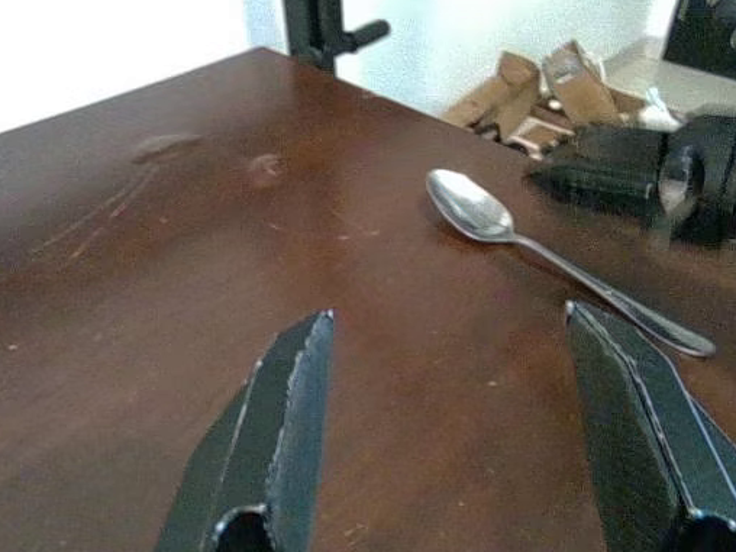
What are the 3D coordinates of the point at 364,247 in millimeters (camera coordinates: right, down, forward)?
(-2, -17, 332)

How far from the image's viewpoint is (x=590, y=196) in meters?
0.272

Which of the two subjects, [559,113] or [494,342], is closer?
[494,342]

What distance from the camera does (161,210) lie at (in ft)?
1.214

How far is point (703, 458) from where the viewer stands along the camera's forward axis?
2.73 inches

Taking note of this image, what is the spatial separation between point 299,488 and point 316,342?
24mm

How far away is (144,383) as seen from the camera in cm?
26.4

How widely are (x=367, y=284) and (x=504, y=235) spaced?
0.085 m

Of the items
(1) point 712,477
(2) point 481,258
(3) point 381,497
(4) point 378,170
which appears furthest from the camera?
(4) point 378,170

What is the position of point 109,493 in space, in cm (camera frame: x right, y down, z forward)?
(-9.5, 8.0, 22.5)

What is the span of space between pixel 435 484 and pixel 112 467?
124 mm

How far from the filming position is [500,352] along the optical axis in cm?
26.6

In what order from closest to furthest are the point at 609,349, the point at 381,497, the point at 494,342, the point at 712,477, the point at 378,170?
the point at 712,477, the point at 609,349, the point at 381,497, the point at 494,342, the point at 378,170

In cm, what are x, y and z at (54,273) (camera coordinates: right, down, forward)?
(-17.0, -0.2, 32.7)

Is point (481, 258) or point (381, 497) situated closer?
point (381, 497)

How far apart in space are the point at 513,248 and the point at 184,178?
8.81 inches

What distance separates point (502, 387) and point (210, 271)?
6.56 inches

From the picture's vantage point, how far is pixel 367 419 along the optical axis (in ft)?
0.799

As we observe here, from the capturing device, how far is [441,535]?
0.206 m

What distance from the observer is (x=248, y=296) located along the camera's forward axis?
0.306 m

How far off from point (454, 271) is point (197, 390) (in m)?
0.140

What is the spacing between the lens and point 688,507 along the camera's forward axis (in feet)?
0.213

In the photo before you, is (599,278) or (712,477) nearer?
(712,477)
